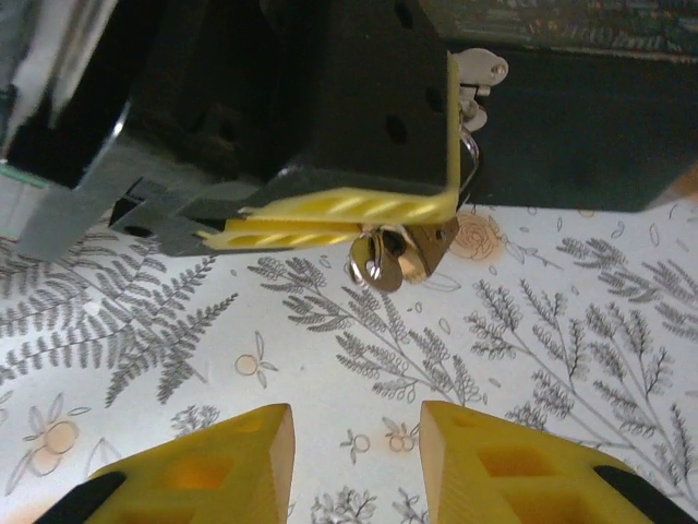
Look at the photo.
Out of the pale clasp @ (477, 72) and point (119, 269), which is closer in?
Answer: The pale clasp @ (477, 72)
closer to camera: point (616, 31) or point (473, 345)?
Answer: Point (616, 31)
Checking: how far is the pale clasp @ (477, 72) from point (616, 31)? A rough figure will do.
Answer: 5 cm
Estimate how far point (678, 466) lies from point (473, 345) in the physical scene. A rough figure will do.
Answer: 9 cm
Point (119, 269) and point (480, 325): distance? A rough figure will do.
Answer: 15 cm
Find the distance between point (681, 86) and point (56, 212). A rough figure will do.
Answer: 18 cm
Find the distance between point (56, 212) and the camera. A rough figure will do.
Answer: 7 cm
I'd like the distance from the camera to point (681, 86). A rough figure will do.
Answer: 14 cm
